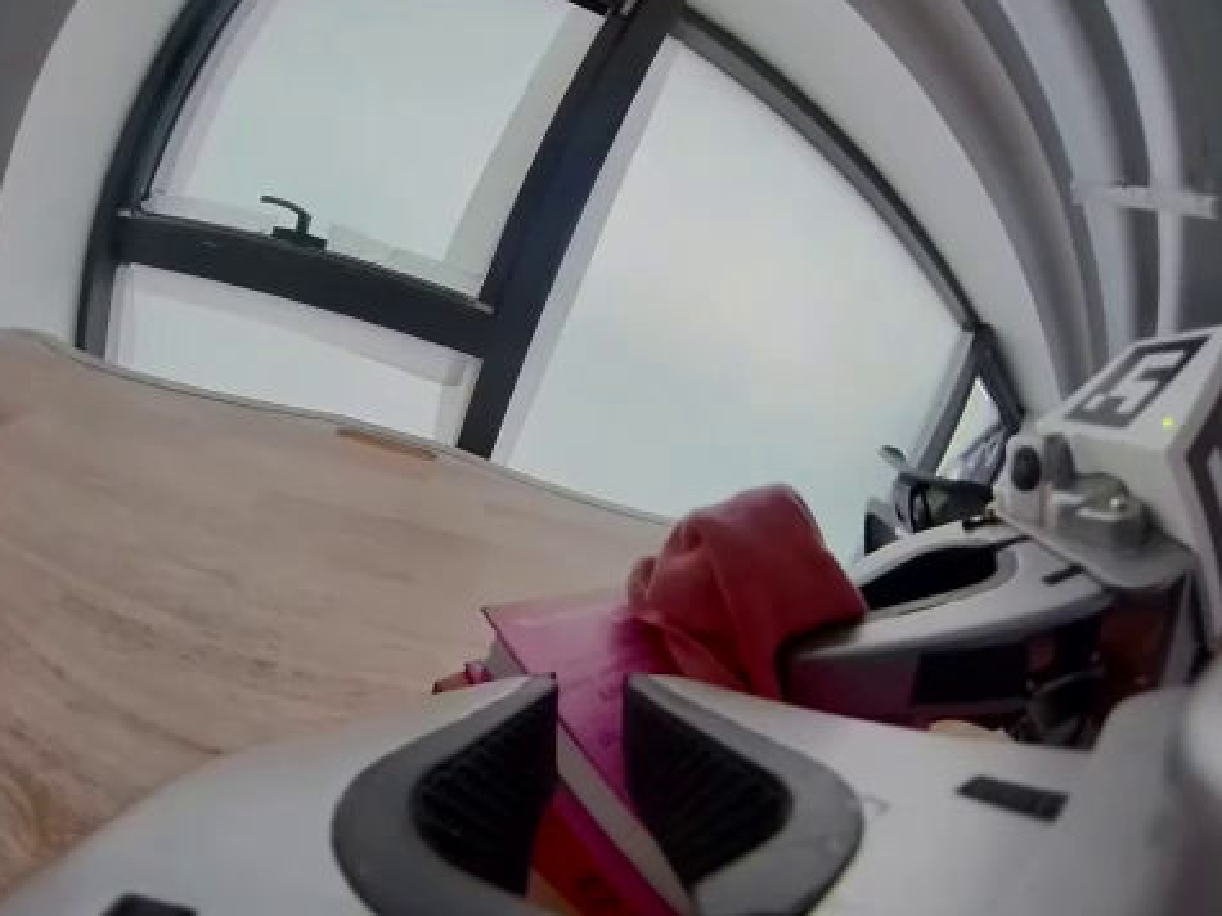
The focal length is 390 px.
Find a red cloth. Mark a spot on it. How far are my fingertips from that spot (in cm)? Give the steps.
Where the fingertips would meet: at (614, 662), depth ≈ 11.0 cm
Red cloth: at (744, 575), depth ≈ 11.4 cm
Forward = object depth − fingertip depth = 11.4 − 11.0 = 0.4 cm
Right of the fingertips ≈ 4.1 cm
Down from the fingertips ≈ -2.5 cm
Straight-line distance = √(forward² + right² + down²) = √(0.4² + 4.1² + (-2.5)²) = 4.8 cm
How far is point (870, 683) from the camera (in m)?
0.092
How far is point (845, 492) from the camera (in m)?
1.246
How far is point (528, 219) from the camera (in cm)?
63.0
